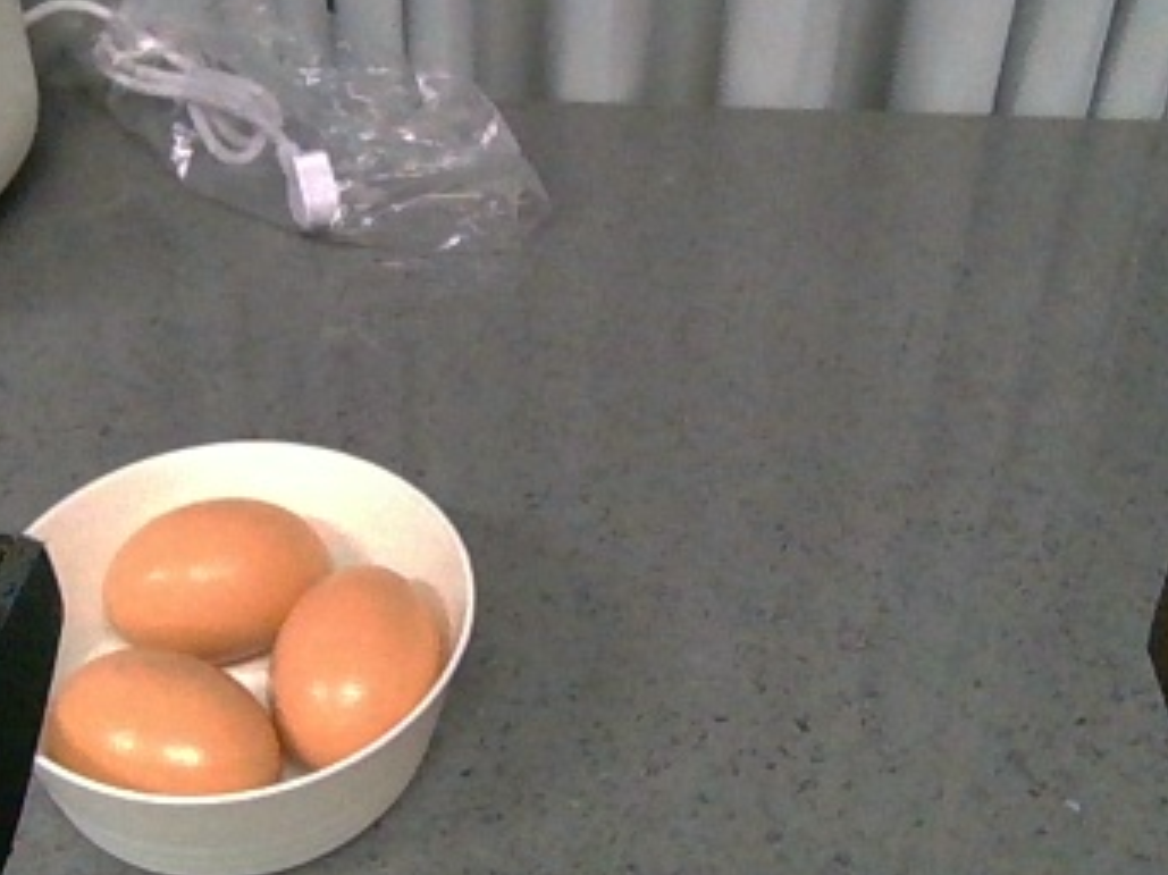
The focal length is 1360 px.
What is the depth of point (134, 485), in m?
0.37
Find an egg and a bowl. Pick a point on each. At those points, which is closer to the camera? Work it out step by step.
Egg: pixel (359, 651), depth ≈ 31.5 cm
Bowl: pixel (369, 512), depth ≈ 36.8 cm
Comparison: 31.5 < 36.8
Closer to the camera: egg
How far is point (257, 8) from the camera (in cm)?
66.6
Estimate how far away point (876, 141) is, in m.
0.67
